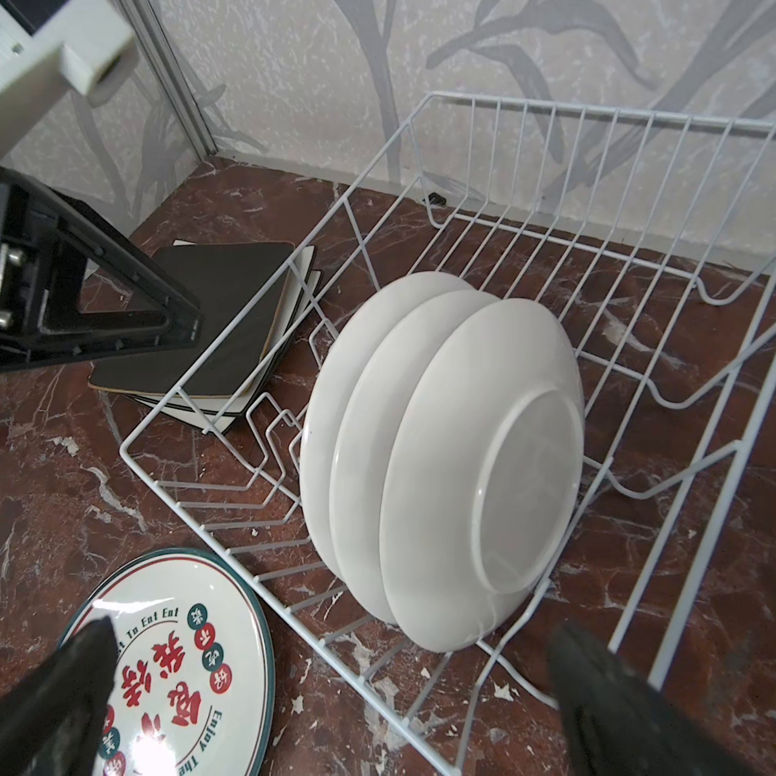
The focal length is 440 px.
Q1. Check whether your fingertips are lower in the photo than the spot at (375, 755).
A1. No.

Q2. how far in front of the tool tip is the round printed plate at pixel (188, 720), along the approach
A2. 0.128 metres along the approach axis.

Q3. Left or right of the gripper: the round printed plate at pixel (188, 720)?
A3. Left, no doubt.

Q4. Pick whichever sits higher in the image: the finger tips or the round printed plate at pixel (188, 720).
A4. In the image, the finger tips appear higher than the round printed plate at pixel (188, 720).

